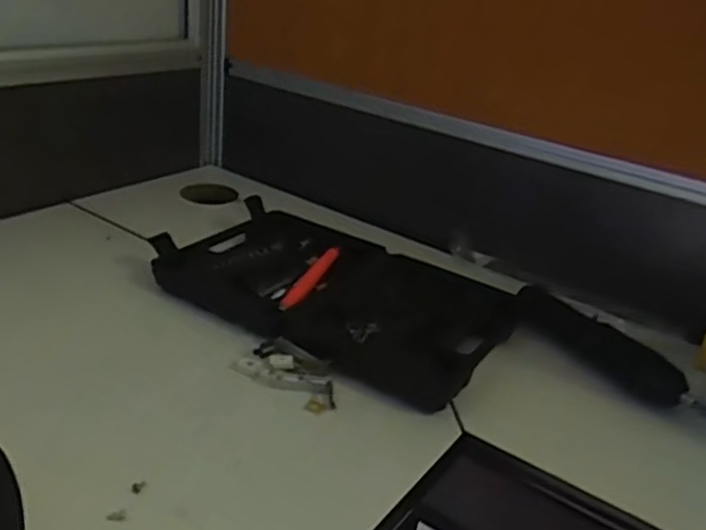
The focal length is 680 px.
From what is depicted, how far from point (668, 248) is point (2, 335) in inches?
26.12

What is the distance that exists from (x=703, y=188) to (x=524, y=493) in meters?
0.342

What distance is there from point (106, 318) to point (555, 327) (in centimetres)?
42.5

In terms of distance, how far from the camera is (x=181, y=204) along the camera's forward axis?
89.5 cm

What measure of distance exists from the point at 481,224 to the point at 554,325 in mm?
185

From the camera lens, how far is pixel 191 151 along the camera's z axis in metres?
0.995

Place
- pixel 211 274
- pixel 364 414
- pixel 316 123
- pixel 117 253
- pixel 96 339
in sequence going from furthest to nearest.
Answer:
pixel 316 123, pixel 117 253, pixel 211 274, pixel 96 339, pixel 364 414

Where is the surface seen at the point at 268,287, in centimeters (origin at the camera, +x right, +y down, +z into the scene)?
(-8.4, 2.2, 67.7)

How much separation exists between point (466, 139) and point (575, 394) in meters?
0.315

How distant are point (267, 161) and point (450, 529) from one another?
2.052ft

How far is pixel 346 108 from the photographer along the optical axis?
0.854 m

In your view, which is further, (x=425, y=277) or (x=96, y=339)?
(x=425, y=277)

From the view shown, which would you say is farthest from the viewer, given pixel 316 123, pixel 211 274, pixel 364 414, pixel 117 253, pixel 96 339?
pixel 316 123

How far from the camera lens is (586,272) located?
78.7 centimetres

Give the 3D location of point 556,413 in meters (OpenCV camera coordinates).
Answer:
(0.185, 0.135, 0.621)

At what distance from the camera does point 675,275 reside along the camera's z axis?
758 mm

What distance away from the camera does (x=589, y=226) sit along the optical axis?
2.465 feet

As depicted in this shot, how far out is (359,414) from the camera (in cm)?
54.6

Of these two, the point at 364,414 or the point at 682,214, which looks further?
the point at 682,214

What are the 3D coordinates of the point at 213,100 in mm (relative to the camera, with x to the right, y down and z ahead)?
(-205, -241, 1005)

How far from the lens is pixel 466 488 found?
0.580 metres

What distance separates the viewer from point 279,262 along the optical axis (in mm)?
713
